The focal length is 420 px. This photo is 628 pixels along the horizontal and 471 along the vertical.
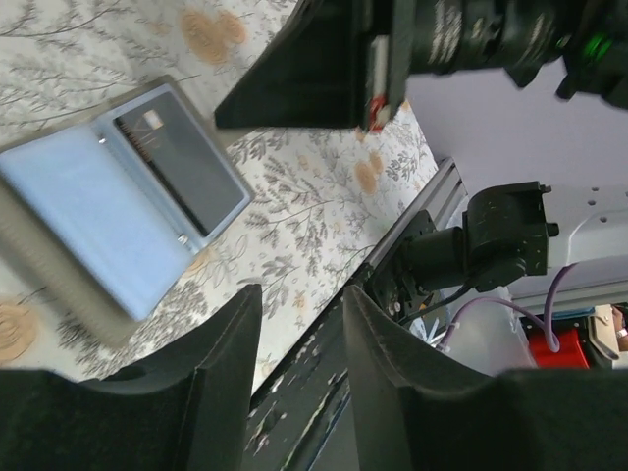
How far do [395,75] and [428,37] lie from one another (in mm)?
27

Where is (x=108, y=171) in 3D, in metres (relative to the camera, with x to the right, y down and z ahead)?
(-0.108, -0.034, 0.221)

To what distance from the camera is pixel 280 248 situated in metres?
0.330

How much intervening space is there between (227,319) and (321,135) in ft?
1.126

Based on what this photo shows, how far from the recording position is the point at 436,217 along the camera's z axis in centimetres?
59.4

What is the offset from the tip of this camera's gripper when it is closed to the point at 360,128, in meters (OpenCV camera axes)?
(0.030, -0.081, 0.089)

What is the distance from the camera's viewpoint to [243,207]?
29.8 centimetres

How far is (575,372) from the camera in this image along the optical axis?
1.34 inches

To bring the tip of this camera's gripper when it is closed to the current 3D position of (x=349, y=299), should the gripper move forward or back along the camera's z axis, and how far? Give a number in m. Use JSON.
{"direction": "back", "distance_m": 0.018}

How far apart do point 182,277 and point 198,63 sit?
0.549 feet

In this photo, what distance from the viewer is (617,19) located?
219 millimetres

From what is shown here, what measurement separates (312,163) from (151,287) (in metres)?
0.221

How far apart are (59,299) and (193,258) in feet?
0.254

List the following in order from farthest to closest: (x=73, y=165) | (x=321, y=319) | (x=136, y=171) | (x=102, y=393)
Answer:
1. (x=321, y=319)
2. (x=136, y=171)
3. (x=73, y=165)
4. (x=102, y=393)

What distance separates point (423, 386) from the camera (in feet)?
0.209

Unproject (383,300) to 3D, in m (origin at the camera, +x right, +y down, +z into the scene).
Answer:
(0.067, 0.063, 0.409)

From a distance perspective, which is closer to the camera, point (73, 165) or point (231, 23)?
point (73, 165)

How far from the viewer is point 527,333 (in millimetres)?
776

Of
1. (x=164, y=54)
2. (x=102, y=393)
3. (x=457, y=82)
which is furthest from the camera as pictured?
(x=457, y=82)

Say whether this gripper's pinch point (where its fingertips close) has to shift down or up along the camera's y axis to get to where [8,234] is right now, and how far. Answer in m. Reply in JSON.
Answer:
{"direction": "up", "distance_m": 0.021}

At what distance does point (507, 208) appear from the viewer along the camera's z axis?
391 mm

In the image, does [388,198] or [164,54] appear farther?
[388,198]

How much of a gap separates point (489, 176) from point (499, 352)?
28.7cm

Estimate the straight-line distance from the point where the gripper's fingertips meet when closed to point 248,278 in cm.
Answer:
15.3

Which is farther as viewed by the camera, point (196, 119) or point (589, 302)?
point (589, 302)

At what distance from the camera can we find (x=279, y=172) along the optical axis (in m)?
0.357

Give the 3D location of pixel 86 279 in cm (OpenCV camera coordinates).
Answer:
(-10.6, 2.0, 19.4)
